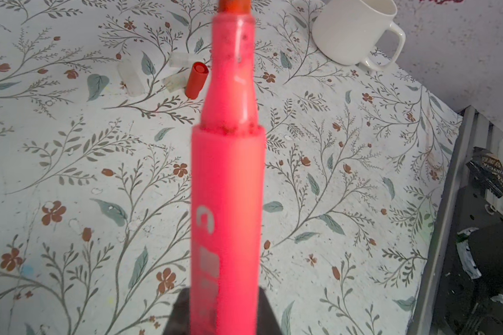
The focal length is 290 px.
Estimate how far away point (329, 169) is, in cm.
33.8
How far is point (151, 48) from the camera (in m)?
0.341
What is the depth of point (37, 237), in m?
0.209
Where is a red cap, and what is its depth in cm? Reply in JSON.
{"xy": [197, 78], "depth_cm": 30.1}
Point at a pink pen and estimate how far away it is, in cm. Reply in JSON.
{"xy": [229, 135], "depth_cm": 5.5}
